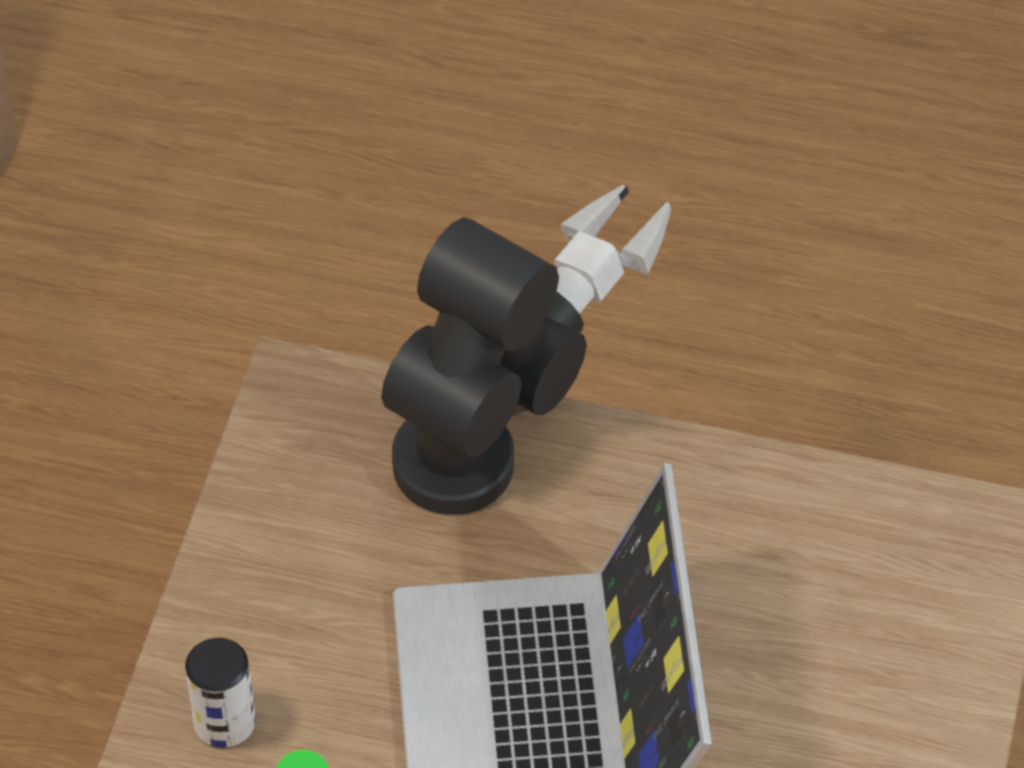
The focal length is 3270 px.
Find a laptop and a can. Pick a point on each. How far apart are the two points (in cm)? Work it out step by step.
Laptop: at (560, 661), depth ≈ 352.4 cm
Can: at (220, 692), depth ≈ 338.1 cm
Difference across the image ≈ 35.5 cm
Depth difference = 352.4 − 338.1 = 14.3 cm
Distance = √(difference across the image² + depth difference²) = √(35.5² + 14.3²) = 38.3 cm
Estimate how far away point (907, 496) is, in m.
3.669
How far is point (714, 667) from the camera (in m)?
3.534
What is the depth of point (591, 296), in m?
3.726
